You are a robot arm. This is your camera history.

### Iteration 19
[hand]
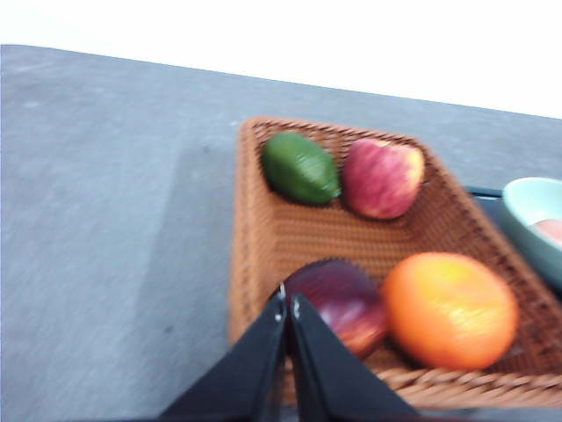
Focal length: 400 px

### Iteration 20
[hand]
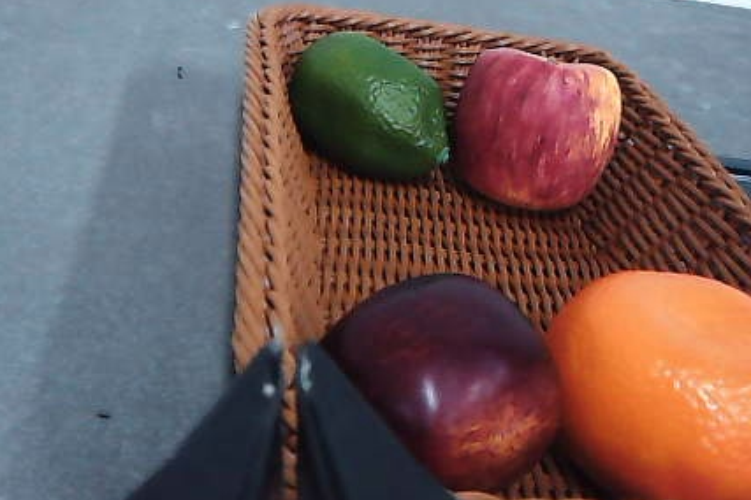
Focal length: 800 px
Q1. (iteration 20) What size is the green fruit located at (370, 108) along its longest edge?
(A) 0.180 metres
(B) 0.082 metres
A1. (B)

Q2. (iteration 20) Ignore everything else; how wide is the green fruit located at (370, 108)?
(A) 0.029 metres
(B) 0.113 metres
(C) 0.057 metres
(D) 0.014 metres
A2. (C)

